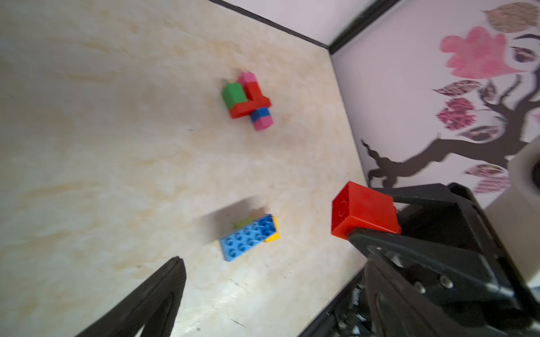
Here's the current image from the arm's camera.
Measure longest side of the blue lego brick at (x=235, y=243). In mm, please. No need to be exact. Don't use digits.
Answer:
Ninety-five millimetres.
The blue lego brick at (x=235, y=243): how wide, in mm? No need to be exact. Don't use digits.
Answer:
Thirty-three millimetres.
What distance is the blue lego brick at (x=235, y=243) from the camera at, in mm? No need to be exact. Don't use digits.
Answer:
Two hundred eighty-three millimetres.
